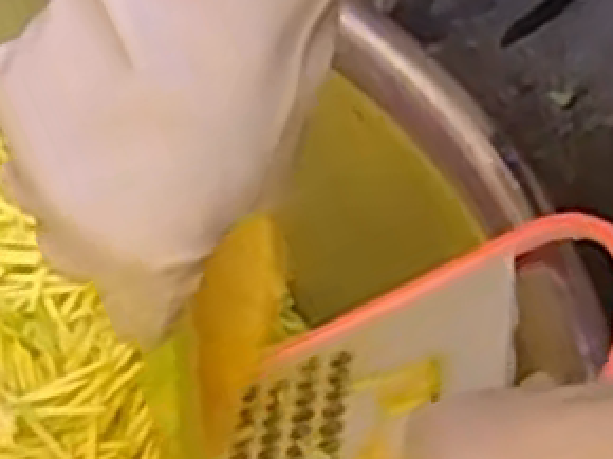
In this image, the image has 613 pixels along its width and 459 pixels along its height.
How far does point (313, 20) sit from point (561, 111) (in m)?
0.436

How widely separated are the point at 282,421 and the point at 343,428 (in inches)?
1.64

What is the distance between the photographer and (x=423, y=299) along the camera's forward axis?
0.518 metres

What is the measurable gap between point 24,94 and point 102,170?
0.037m

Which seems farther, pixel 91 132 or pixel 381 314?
pixel 381 314

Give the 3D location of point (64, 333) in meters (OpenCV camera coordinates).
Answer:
(-0.111, 0.048, 0.614)

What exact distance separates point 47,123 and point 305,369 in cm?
22.2

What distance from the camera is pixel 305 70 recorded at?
0.356m

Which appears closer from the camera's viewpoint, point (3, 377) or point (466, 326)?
point (466, 326)

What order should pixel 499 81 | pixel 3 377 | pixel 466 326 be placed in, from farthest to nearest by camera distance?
pixel 499 81 > pixel 3 377 > pixel 466 326

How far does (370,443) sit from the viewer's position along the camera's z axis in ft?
1.624

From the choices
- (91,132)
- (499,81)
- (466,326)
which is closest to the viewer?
(91,132)

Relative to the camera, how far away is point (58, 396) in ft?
1.921

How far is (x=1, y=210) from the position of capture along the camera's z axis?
2.110 feet

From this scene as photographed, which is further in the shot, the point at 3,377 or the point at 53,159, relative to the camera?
the point at 3,377

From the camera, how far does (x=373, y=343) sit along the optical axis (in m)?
0.530

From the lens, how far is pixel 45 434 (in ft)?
1.908

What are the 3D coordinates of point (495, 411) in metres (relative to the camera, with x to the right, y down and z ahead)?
(0.056, 0.054, 0.396)

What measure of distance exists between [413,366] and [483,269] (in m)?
0.045

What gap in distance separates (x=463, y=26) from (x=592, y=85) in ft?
0.268

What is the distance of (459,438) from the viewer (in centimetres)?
39.8

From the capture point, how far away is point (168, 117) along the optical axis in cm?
34.4

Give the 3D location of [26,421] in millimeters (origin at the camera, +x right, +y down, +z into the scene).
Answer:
(-122, 83, 578)
